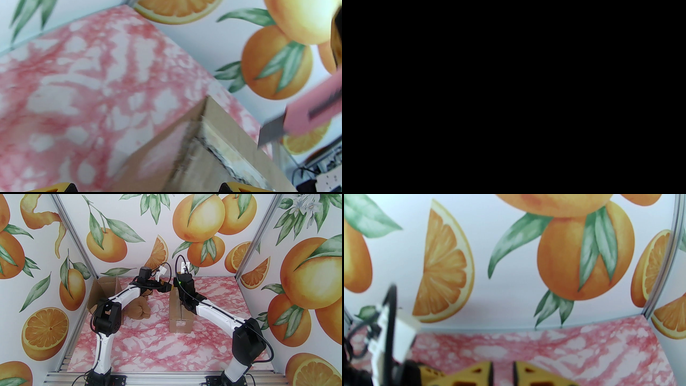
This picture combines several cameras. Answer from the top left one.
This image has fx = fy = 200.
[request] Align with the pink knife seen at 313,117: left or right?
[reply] right
